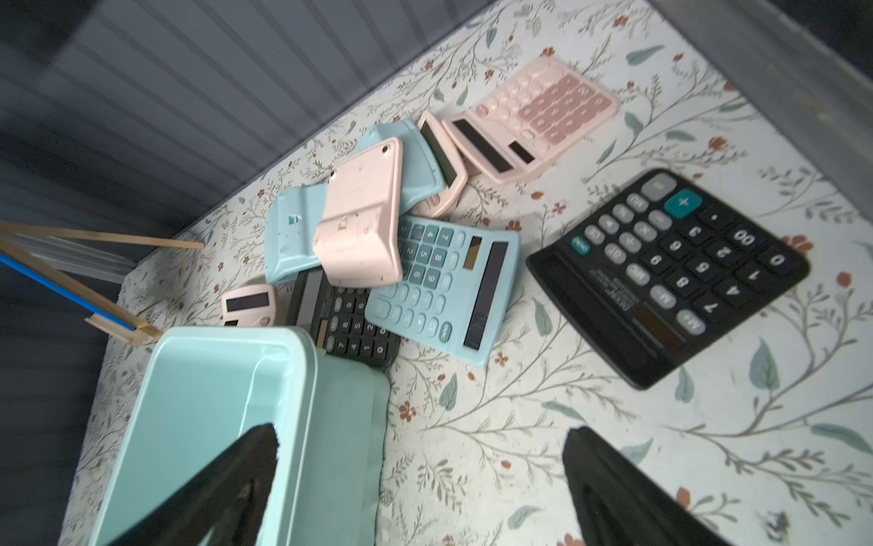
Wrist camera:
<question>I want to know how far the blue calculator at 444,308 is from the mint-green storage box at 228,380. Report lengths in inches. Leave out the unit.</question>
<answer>10.2</answer>
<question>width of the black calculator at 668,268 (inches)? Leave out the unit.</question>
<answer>5.9</answer>
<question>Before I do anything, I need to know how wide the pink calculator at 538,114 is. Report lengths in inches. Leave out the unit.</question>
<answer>5.8</answer>
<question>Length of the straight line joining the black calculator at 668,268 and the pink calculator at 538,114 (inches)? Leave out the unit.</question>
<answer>7.4</answer>
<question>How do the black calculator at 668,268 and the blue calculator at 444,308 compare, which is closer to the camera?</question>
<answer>black calculator</answer>
